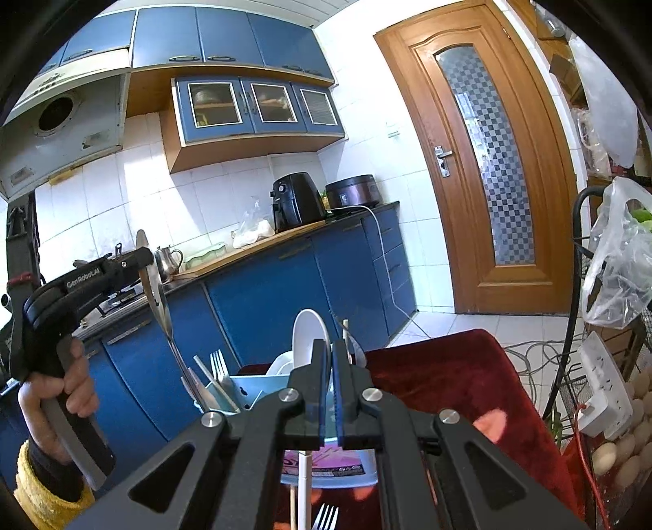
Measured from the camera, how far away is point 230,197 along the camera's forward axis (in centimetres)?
126.5

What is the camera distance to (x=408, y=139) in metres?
1.26

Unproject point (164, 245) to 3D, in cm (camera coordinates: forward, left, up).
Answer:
(102.4, 78.7, 18.6)

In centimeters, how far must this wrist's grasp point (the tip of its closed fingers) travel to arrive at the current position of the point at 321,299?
93.2

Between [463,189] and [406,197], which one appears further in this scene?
[406,197]

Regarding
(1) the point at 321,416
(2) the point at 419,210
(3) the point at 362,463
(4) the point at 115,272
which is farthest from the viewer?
(2) the point at 419,210

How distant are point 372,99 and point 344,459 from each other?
172.9cm

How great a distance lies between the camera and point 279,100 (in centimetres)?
111.1

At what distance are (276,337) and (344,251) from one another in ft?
1.68

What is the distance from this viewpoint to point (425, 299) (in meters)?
1.63

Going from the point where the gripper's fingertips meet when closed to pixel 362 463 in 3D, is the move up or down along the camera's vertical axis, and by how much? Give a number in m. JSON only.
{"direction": "down", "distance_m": 0.147}

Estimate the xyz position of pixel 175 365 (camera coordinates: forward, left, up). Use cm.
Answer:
(63.4, 45.9, -24.8)

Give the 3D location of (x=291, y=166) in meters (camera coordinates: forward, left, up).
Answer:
(1.557, 0.238, 0.789)

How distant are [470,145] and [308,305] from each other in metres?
1.17

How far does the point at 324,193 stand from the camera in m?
1.60

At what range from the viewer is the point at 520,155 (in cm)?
86.6

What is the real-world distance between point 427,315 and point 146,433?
1.69 meters

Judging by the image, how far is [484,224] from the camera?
1.15 m

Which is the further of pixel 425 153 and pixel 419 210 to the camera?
pixel 419 210

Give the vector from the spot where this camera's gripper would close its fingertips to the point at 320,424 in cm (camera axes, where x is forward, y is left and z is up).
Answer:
(-5.5, 0.3, -1.1)

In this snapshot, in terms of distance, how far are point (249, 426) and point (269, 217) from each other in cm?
119.9

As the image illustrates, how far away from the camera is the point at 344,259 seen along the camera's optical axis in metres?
1.16

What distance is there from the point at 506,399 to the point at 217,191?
1442 mm

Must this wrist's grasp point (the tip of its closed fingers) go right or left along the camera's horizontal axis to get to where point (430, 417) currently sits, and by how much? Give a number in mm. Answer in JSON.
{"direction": "right", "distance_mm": 35}

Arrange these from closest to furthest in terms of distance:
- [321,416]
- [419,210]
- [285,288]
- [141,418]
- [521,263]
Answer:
[321,416], [141,418], [285,288], [521,263], [419,210]

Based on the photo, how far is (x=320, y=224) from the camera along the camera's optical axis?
104.5 centimetres

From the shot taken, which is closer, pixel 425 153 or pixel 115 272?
pixel 115 272
